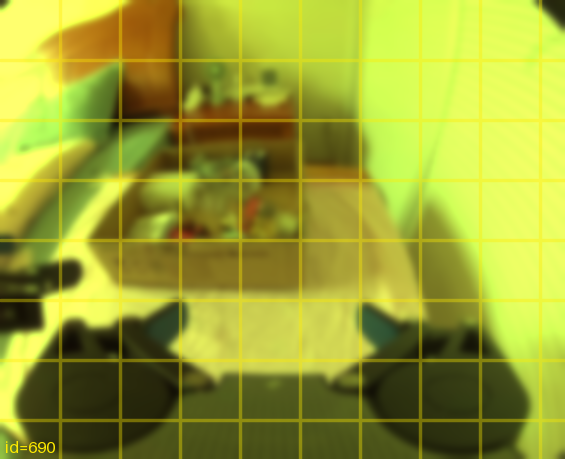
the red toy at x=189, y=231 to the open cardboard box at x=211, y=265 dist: 7 cm.
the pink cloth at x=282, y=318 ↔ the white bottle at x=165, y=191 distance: 24 cm.
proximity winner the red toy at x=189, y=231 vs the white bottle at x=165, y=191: The red toy.
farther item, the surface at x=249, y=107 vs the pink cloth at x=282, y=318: The surface at x=249, y=107.
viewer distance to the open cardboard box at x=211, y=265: 27 cm.
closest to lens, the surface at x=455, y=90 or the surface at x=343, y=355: The surface at x=343, y=355.
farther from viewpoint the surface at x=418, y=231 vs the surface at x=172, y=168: The surface at x=418, y=231.
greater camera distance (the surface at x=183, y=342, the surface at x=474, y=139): The surface at x=474, y=139.
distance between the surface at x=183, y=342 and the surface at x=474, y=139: 56 cm.
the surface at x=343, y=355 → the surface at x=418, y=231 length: 50 cm.
